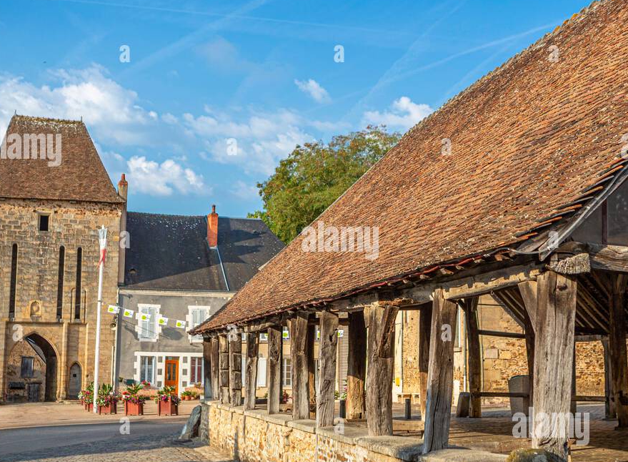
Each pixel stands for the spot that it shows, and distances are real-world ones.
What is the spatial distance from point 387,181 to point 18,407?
23.1 metres

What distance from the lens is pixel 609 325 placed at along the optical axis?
43.8 feet

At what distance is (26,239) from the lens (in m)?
34.0

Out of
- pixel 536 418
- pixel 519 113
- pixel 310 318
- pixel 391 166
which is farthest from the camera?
pixel 391 166

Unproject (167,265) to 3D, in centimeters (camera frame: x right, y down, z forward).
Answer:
(-638, 152, 3569)

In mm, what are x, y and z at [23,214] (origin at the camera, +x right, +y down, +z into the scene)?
(-11943, -645, 34046)

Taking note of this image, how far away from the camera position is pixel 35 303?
3359 centimetres

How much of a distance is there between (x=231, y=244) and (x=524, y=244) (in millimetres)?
32229

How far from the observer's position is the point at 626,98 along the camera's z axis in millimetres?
6913

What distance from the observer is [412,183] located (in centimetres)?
1167

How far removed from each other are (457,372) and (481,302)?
8.53 feet

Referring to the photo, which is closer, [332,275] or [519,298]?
[332,275]

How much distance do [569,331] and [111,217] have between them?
30921mm

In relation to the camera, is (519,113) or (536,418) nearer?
(536,418)

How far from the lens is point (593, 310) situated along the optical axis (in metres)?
14.1

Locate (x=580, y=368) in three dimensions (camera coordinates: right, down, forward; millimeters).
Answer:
(8032, 4139, 24116)

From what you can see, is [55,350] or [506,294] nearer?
[506,294]

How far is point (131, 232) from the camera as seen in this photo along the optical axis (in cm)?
3683

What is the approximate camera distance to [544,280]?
573 centimetres

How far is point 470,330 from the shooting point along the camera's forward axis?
1486 cm

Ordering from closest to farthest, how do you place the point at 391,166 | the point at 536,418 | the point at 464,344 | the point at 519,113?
the point at 536,418 → the point at 519,113 → the point at 391,166 → the point at 464,344

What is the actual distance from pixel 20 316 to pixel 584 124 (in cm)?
3013

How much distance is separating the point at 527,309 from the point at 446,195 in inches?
139
